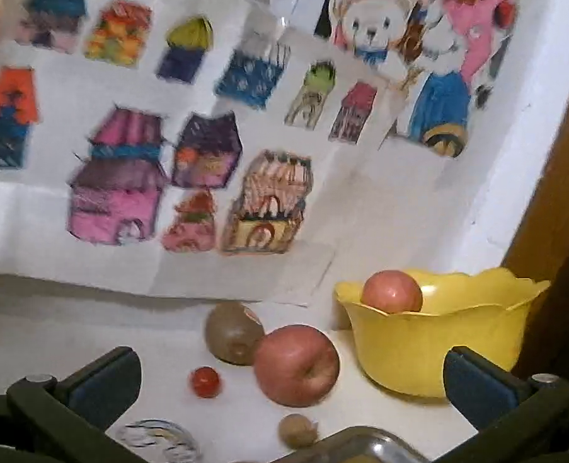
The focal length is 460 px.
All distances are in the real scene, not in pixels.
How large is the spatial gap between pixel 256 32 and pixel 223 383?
0.953ft

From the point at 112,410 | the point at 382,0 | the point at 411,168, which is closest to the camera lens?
the point at 112,410

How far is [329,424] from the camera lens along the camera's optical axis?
1.247ft

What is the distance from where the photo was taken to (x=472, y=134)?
0.540m

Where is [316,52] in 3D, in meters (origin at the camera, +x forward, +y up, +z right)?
(0.391, 0.156, 0.027)

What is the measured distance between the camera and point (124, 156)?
13.88 inches

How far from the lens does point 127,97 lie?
0.334 meters

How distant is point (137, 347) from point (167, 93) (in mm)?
213

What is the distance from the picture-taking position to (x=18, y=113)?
301 mm

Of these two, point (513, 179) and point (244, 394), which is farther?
point (513, 179)

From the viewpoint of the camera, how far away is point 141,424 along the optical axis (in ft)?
0.998

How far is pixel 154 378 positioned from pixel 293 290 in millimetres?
192

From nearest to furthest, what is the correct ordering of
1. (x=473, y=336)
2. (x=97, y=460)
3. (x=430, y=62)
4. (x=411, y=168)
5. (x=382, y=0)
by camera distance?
(x=97, y=460)
(x=473, y=336)
(x=382, y=0)
(x=430, y=62)
(x=411, y=168)

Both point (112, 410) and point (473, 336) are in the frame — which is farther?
point (473, 336)

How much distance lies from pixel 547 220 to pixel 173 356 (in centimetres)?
45.9

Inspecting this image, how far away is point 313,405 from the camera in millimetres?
398

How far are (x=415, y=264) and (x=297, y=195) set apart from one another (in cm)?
22.1

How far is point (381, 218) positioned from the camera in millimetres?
521

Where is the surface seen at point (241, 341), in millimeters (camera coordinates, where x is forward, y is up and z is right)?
(401, -95, -38)

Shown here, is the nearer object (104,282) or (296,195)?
(104,282)

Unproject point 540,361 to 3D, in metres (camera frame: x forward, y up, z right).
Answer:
(0.616, -0.195, 0.385)

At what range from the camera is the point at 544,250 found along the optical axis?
20.57 inches

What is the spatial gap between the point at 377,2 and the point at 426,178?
0.706 feet
